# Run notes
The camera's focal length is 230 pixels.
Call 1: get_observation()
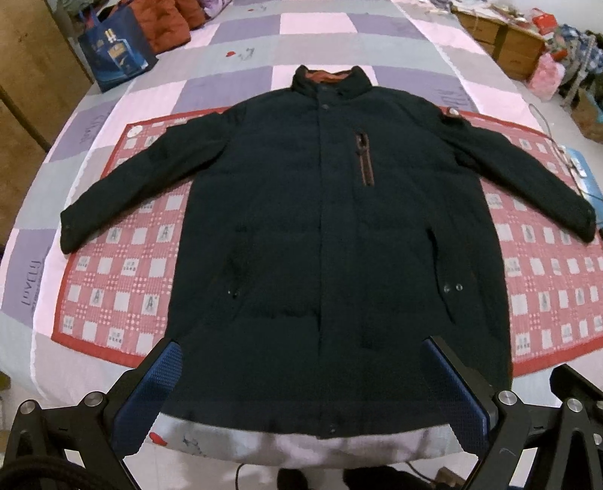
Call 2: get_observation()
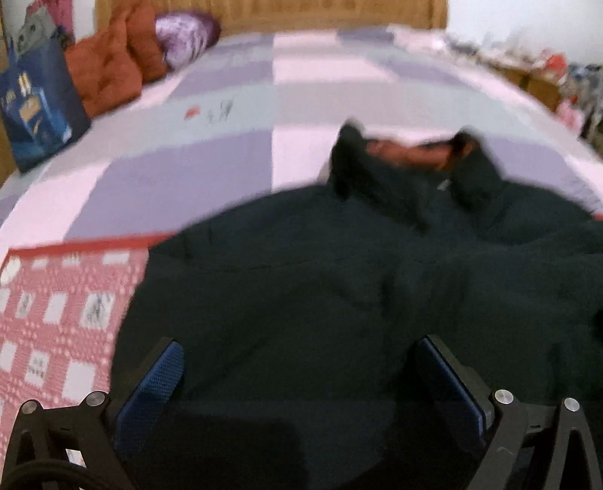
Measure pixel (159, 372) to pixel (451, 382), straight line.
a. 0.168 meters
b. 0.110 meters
b
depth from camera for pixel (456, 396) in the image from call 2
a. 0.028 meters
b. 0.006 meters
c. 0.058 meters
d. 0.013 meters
c
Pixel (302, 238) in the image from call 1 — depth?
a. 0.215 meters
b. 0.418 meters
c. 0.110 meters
b
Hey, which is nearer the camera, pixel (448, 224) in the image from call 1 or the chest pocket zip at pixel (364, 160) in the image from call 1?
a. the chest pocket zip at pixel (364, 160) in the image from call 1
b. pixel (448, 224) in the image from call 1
b
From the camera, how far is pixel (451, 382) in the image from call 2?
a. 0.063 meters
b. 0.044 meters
a
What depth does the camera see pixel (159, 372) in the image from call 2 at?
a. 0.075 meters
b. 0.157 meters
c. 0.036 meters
a
